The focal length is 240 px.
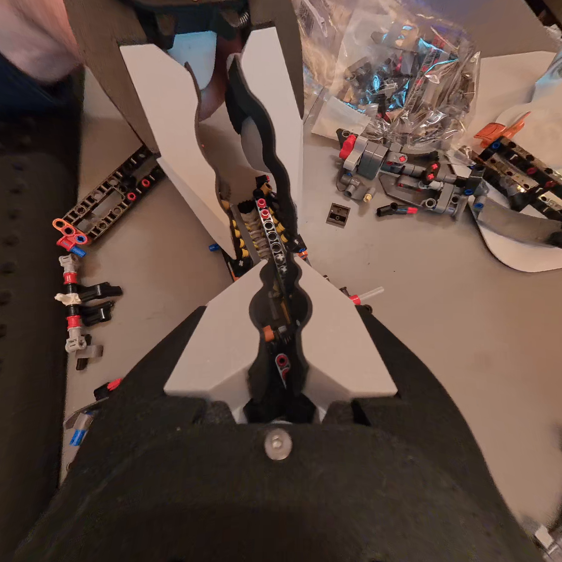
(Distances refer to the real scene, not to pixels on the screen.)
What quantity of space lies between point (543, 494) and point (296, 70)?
286mm

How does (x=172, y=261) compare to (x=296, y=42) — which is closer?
(x=296, y=42)

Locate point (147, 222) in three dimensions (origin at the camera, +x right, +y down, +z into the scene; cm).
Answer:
(-11.0, -4.8, 19.6)

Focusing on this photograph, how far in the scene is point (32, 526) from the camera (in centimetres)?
13.1

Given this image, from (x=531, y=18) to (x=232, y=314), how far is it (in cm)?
46.9

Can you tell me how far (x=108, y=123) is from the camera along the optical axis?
0.739 feet

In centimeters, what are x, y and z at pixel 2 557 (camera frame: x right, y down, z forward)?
(-14.4, 14.2, 12.2)

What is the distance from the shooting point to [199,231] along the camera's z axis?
0.637 feet

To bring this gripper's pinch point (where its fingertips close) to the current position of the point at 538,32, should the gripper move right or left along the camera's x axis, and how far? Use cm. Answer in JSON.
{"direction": "right", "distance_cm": 28.4}

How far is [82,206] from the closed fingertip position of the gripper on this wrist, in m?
0.16

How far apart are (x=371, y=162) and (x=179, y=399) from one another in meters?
0.21

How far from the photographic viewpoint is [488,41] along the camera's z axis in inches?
10.12

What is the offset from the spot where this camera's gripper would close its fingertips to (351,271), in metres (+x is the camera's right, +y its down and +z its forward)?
(0.055, 0.007, 0.033)

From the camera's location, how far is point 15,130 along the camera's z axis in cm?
19.5

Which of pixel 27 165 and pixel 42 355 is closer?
pixel 42 355

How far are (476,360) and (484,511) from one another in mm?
158

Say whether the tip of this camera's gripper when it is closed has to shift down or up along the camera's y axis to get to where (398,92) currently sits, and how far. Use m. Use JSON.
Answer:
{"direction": "up", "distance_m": 0.140}

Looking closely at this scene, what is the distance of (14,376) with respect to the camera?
0.14 meters

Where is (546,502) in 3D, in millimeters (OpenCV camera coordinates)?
(161, 134, 143)

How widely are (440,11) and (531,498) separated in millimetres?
461

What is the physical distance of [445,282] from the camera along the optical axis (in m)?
0.18

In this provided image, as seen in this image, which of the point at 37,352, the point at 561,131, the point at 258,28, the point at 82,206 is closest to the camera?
the point at 258,28

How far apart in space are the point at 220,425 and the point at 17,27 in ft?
0.87

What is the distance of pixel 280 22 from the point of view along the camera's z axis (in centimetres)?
11.6

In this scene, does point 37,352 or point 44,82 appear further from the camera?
point 44,82

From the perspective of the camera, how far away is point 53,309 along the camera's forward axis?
164 mm

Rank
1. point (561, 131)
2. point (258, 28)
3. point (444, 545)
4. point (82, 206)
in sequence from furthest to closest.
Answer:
1. point (561, 131)
2. point (82, 206)
3. point (258, 28)
4. point (444, 545)
